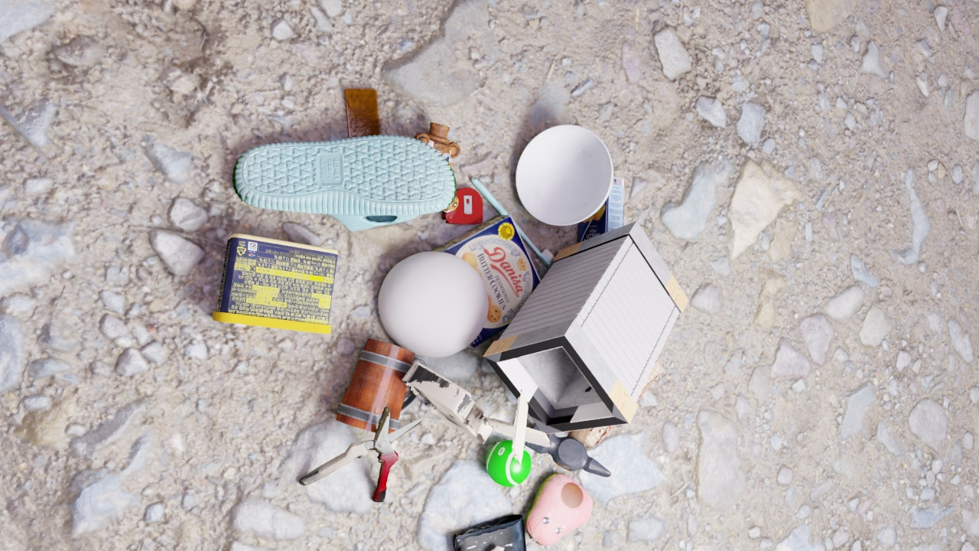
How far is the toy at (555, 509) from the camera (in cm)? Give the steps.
Opposite edges: (579, 484), (533, 540)
Real size across the line of sight ≈ 10.9 cm
Size in the image = √((579 - 533)² + (540 - 484)²) = 72 px
Focal length ≈ 700 px
Depth = focal length × real size / size in the image = 700 × 10.9 / 72 = 106.0 cm
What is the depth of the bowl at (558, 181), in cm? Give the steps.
Opposite edges: (564, 124), (564, 226)
Real size across the line of sight ≈ 14.9 cm
Size in the image = 226 - 124 = 102 px
Depth = focal length × real size / size in the image = 700 × 14.9 / 102 = 102.3 cm
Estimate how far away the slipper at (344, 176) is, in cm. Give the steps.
Opposite edges: (237, 193), (454, 176)
Real size across the line of sight ≈ 27.8 cm
Size in the image = √((454 - 237)² + (193 - 176)²) = 218 px
Depth = focal length × real size / size in the image = 700 × 27.8 / 218 = 89.3 cm
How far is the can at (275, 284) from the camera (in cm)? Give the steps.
Opposite edges: (221, 277), (333, 291)
Real size across the line of sight ≈ 13.9 cm
Size in the image = √((333 - 221)² + (291 - 277)²) = 113 px
Depth = focal length × real size / size in the image = 700 × 13.9 / 113 = 86.1 cm
